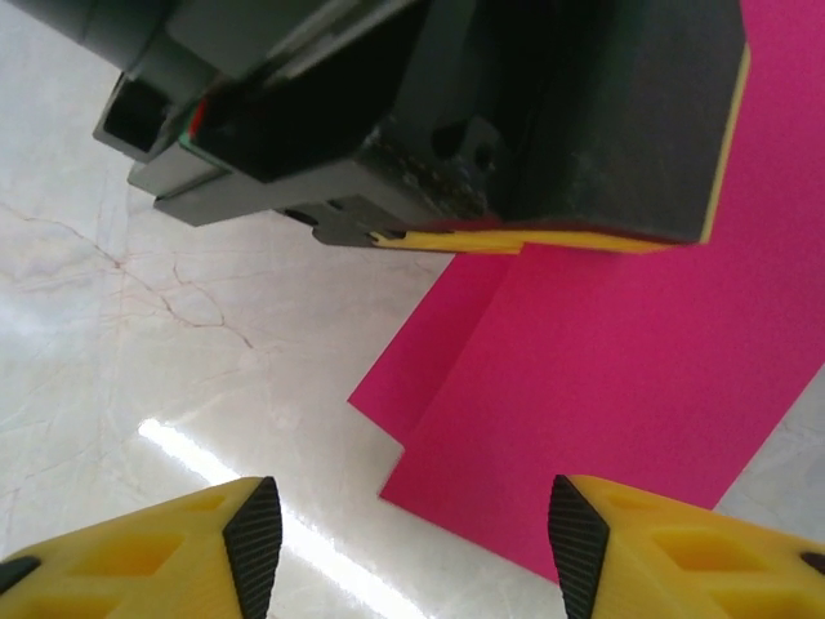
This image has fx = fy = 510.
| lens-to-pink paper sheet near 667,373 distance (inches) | 5.4 |
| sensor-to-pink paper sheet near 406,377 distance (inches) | 5.8 |
